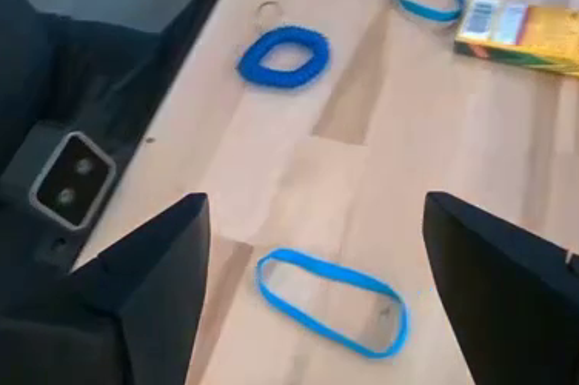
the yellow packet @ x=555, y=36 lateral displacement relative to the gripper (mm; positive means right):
139
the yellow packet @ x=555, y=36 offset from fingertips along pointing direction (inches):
6.9
